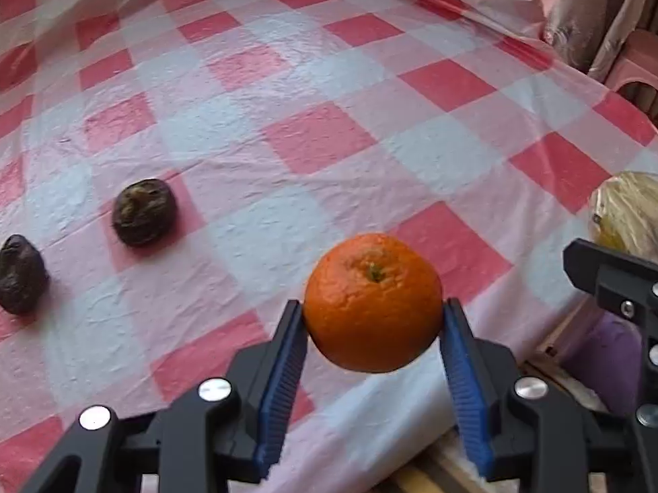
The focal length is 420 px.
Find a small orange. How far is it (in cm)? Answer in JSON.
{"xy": [375, 299], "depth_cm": 10.2}
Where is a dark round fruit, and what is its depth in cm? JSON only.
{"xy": [147, 208], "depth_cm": 18.7}
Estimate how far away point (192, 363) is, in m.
0.157
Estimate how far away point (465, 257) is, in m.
0.198
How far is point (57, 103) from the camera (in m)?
0.283
